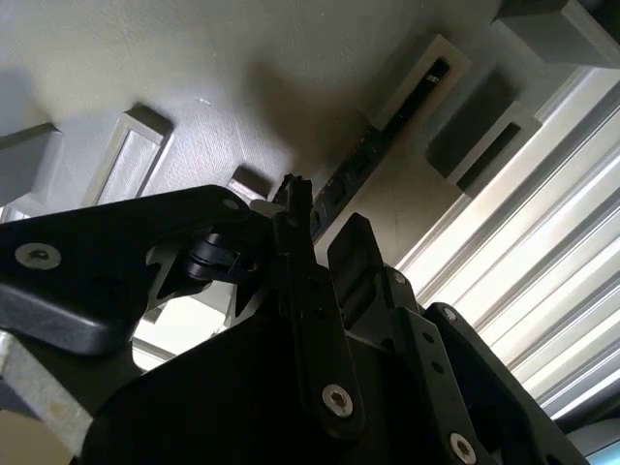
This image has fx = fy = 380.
Okay, the point at 250,343 versus the point at 331,68: which one's closer to the camera?
point at 250,343

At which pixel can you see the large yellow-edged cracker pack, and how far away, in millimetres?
Not visible

distance from the point at 561,444 to the point at 215,167, in millimetres? Just the number.
145

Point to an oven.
Oven not visible

Any ram in view? (yes/no)
Yes

